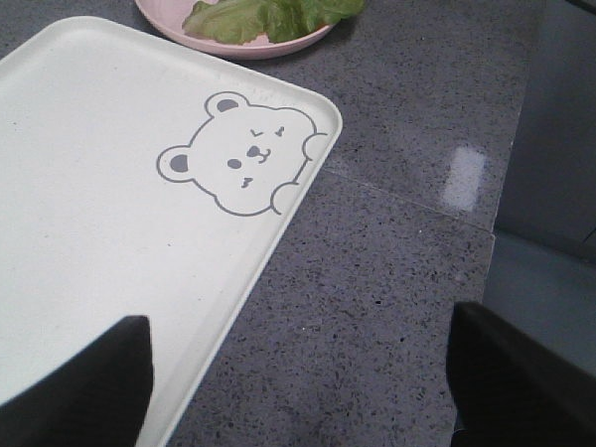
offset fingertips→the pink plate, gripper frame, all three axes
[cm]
11.1 to the left, 7.7 up, 38.0 forward

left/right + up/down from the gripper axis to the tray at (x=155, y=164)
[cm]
9.8 to the left, 2.3 down

